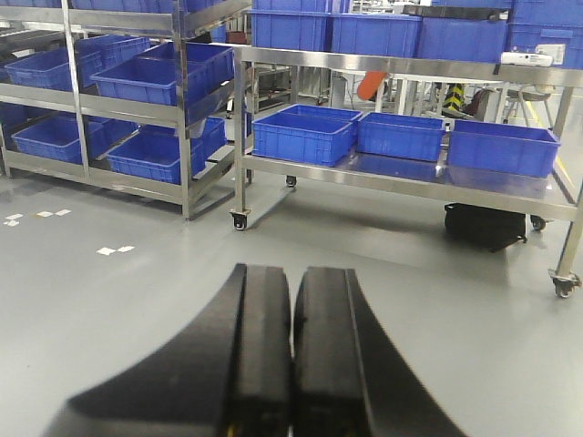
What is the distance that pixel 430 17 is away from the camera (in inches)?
70.17

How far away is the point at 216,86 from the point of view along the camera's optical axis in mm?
2433

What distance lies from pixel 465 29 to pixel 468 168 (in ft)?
2.061

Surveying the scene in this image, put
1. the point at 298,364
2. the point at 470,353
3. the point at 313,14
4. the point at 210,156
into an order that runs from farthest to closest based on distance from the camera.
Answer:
1. the point at 210,156
2. the point at 313,14
3. the point at 470,353
4. the point at 298,364

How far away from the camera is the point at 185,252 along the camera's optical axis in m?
1.987

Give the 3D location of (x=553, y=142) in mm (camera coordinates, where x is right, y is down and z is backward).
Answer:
(1179, -246, -1974)

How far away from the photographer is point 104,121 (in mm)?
2653

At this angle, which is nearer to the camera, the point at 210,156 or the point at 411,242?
the point at 411,242

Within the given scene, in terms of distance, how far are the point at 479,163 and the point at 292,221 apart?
3.046ft

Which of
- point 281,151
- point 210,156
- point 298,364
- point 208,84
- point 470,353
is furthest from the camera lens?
point 210,156

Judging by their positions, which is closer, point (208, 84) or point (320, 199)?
point (208, 84)

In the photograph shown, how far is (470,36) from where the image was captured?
1.728 metres

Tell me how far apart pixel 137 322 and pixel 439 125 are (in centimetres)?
162.8

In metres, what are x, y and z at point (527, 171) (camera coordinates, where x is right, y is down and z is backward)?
(1.089, -0.122, -2.013)

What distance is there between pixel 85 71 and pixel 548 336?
2413mm

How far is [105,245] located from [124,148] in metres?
0.648

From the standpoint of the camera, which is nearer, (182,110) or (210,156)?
(182,110)

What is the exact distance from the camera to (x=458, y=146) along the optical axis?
6.836ft

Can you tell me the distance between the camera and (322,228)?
227.4 centimetres

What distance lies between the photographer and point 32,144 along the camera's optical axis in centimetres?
256.3

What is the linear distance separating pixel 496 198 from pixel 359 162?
604mm

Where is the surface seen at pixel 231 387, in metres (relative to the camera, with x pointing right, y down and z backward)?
(-0.008, 0.030, -0.071)

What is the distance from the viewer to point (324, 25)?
1.823 m
